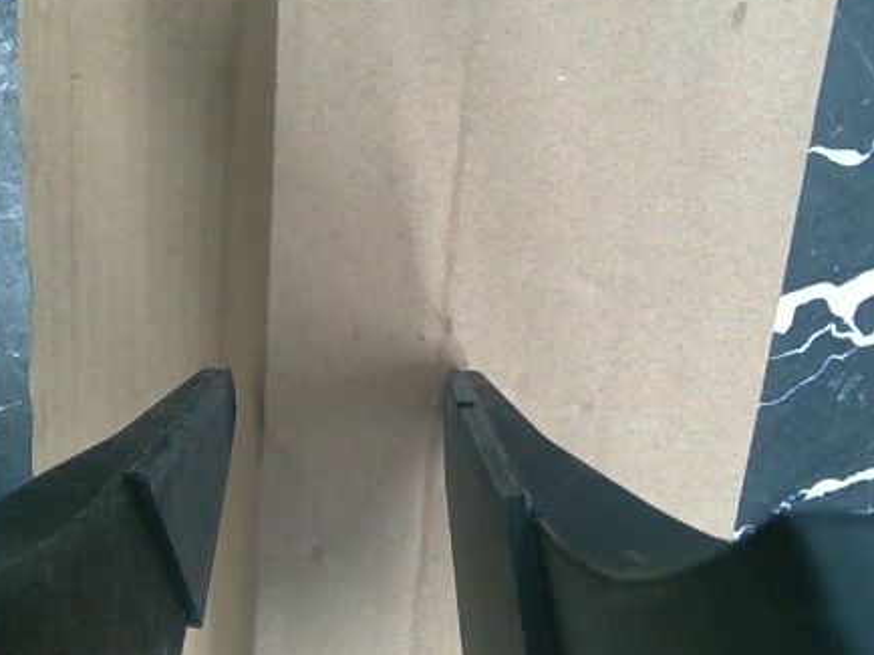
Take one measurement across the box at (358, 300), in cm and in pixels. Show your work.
Actual size: about 14.5 cm
Endpoints: (29, 236), (759, 378)
Size in the image = sqrt((759 - 29)^2 + (378 - 236)^2) = 744 px
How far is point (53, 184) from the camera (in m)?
0.179
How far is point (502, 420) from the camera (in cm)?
11.6
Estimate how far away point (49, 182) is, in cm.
17.9
